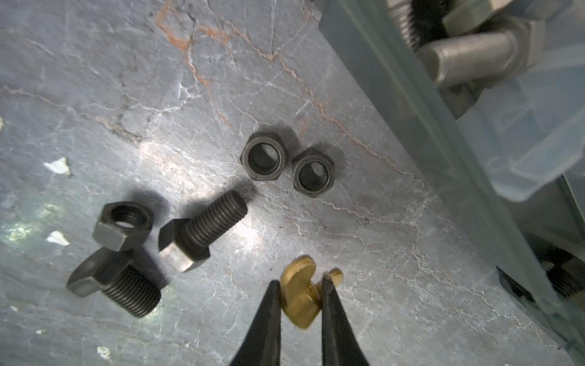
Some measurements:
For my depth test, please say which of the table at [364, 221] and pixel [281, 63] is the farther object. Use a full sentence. Between the table at [364, 221] and pixel [281, 63], the object deeper in the scene is the table at [364, 221].
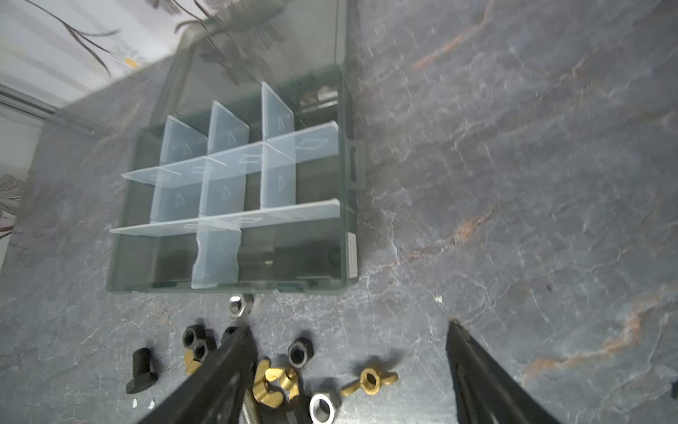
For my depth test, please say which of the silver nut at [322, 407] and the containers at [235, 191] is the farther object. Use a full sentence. Between the silver nut at [322, 407] and the containers at [235, 191], the object deeper in the scene is the containers.
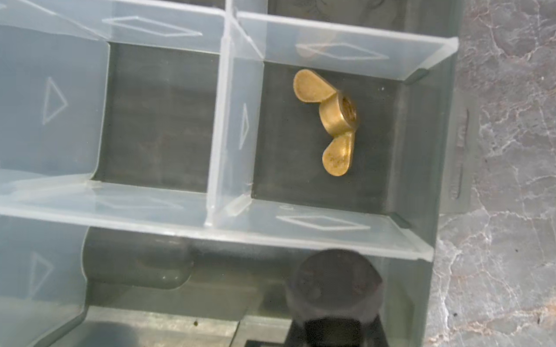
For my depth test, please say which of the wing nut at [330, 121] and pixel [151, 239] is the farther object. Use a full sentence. Between the wing nut at [330, 121] and pixel [151, 239], the object deeper in the scene is pixel [151, 239].
